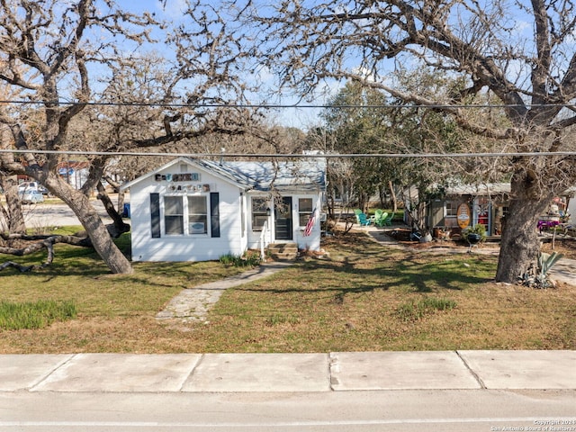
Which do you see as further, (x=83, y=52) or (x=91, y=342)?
(x=83, y=52)

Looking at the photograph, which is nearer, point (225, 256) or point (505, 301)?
point (505, 301)

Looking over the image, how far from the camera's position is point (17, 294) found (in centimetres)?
1323

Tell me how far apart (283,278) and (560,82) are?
8971 millimetres

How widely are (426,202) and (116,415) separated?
19568 mm

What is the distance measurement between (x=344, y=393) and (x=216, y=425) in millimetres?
1931

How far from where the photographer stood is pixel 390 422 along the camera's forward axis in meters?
5.95

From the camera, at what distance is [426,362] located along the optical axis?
26.2ft

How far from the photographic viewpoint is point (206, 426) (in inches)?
235

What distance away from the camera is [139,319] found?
10.7 metres

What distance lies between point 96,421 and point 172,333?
12.1 ft

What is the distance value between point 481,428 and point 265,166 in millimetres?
17094

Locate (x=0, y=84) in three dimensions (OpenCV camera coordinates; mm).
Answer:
(-9538, -4373, 15914)

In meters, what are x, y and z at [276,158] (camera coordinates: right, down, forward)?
(-0.46, -2.31, 19.42)

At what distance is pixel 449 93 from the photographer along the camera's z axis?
13953 mm

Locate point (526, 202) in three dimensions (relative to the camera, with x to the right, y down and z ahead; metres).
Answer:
(6.19, -0.34, 12.47)

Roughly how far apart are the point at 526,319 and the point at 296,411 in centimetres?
616

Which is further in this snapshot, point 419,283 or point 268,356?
point 419,283

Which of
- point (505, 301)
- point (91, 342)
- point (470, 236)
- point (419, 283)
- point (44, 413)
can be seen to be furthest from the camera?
point (470, 236)

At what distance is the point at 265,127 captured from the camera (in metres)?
14.9

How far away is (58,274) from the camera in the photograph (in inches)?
633

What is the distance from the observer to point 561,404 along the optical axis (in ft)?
20.9

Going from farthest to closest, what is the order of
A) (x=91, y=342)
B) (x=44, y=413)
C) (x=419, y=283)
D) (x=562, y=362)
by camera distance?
(x=419, y=283), (x=91, y=342), (x=562, y=362), (x=44, y=413)
